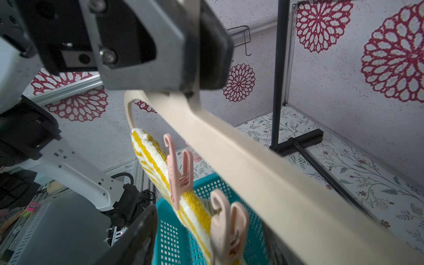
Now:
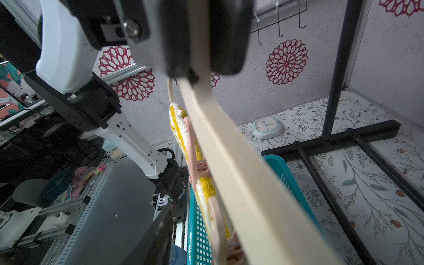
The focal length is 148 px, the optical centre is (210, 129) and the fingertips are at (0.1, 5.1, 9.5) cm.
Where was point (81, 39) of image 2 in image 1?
[14, 66]
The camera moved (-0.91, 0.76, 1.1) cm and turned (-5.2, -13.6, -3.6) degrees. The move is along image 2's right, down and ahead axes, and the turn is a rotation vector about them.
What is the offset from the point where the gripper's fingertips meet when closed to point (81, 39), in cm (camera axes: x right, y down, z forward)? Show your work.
Same point in image 1: (14, 66)
Lens distortion: small, but non-square pixels can throw off triangulation
Depth by eye ≈ 20.5 cm
Right of the camera ≈ -17.9 cm
Down from the camera ≈ -11.7 cm
Offset = (right, down, depth) - fingertips = (-17.9, -11.7, 20.5) - (0.1, 5.1, 9.5) = (-18.0, -16.8, 11.0) cm
Is that point where the fingertips would close? no
